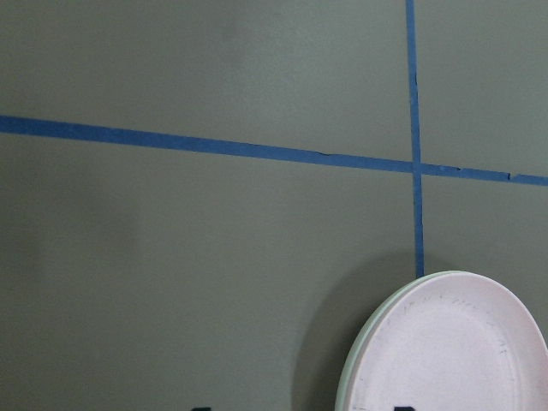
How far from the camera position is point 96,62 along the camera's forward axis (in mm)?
255

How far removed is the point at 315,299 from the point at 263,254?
0.183ft

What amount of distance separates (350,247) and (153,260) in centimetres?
15.4

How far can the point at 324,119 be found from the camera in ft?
1.06

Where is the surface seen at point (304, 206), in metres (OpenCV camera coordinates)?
(0.023, -0.001, 0.309)

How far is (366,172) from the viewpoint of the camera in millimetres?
336

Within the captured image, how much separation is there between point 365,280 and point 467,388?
0.14m

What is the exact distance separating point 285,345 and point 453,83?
291mm

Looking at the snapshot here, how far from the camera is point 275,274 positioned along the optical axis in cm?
29.6

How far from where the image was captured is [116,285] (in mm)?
251

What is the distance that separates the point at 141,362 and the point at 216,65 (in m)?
0.21

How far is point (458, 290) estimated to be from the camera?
1.095 feet

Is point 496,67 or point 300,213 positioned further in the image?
point 496,67

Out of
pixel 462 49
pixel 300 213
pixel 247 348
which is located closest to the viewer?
pixel 247 348

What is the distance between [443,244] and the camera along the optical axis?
36.5 cm

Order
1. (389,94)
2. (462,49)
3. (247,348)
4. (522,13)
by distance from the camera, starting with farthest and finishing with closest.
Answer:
(522,13) → (462,49) → (389,94) → (247,348)

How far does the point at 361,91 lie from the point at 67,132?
229 millimetres

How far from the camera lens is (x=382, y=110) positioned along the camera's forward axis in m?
0.35

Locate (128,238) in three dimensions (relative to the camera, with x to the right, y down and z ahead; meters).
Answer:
(-0.094, 0.020, 0.256)

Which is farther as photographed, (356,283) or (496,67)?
(496,67)

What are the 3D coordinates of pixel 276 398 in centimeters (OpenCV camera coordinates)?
(0.1, 13.8, 28.9)

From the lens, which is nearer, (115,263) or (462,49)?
(115,263)

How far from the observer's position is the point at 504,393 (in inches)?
14.24
